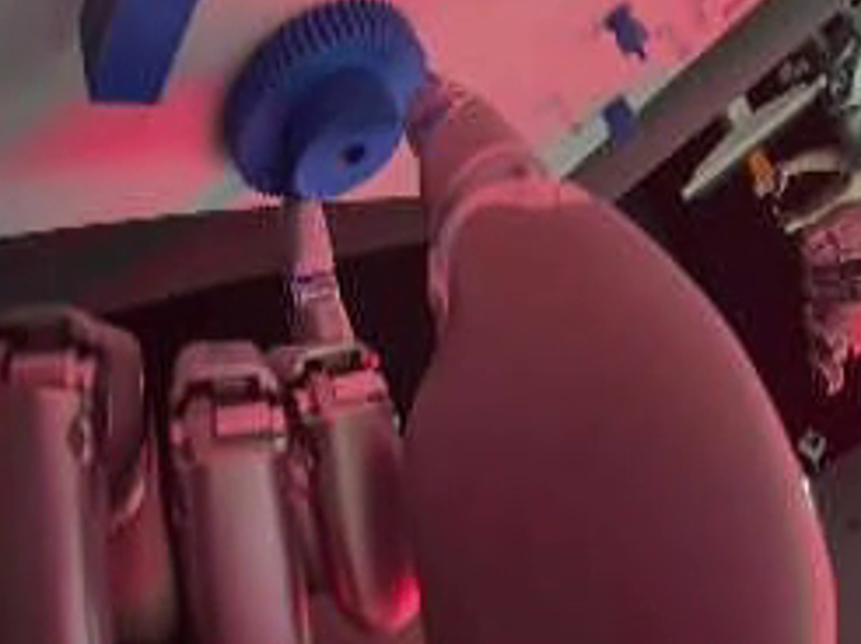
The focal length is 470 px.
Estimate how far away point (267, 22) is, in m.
0.102
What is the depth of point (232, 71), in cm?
10.8
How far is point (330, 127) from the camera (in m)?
0.114
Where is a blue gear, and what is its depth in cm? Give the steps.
Pixel: (323, 103)
Endpoints: (236, 160), (417, 40)
Apparent size = sqrt((417 - 236)^2 + (160 - 40)^2) = 217 px
Physical size ≈ 5.6 cm
Distance = focal length * physical size / apparent size = 470 * 5.6 / 217 = 12.1 cm
